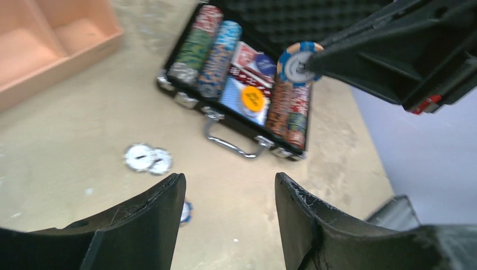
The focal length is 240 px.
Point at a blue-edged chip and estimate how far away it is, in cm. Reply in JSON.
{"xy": [293, 75], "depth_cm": 18.6}
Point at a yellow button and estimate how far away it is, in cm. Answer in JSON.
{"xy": [252, 95], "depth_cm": 42.8}
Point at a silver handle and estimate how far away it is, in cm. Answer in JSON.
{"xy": [265, 143], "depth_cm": 41.9}
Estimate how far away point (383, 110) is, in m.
0.685
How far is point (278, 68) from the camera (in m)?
0.184
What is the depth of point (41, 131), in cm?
27.5
